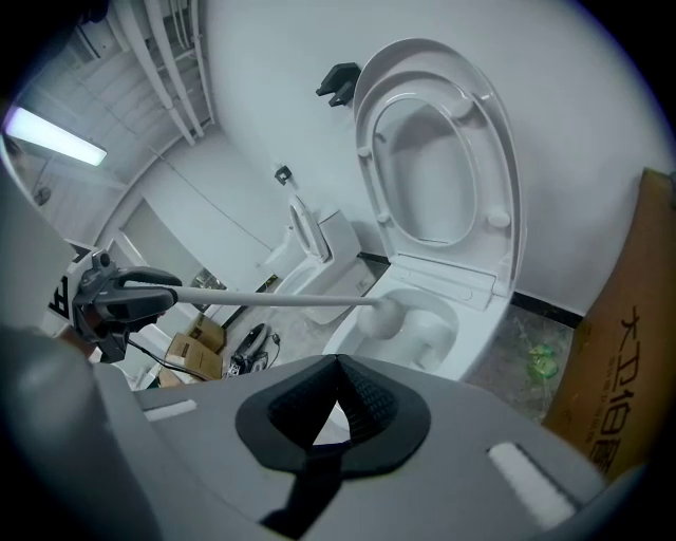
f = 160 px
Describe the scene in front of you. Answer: I'm in a room with pale walls, exposed pipes overhead and a lit ceiling lamp. A long-handled brush with a rounded white head, held by a dark gripper, reaches into an open toilet. Cardboard lies around the room, including a large printed piece on the right.
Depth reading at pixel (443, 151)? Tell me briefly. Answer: The range from the camera to pixel (443, 151) is 25.5 centimeters.
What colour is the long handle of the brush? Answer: White.
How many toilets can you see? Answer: There are two toilets in view.
